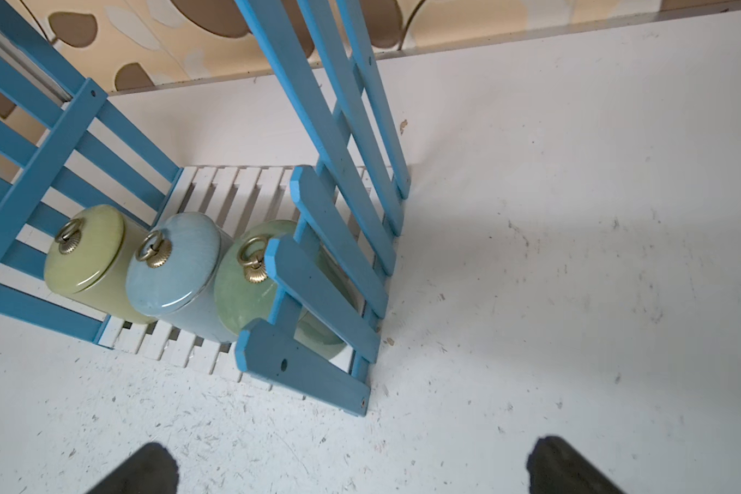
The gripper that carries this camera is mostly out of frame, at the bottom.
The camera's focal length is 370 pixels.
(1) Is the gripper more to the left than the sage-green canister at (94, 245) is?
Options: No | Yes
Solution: No
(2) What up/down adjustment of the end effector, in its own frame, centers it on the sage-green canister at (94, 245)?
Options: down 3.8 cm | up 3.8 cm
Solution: down 3.8 cm
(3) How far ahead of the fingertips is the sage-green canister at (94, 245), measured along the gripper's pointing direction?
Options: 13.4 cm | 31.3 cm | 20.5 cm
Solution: 20.5 cm
